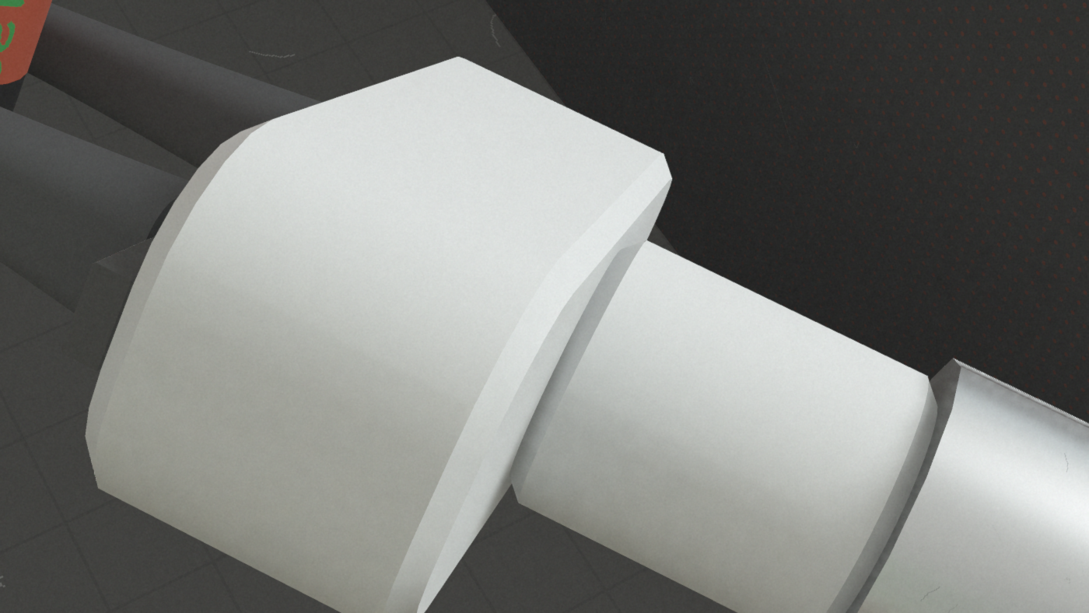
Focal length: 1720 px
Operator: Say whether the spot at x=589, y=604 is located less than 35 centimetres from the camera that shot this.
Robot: no
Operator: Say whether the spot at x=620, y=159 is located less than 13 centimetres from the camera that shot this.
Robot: no
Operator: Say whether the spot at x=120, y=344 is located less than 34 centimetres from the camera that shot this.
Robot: yes
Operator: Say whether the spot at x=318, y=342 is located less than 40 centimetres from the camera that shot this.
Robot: yes
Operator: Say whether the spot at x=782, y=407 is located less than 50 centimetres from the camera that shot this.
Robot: yes
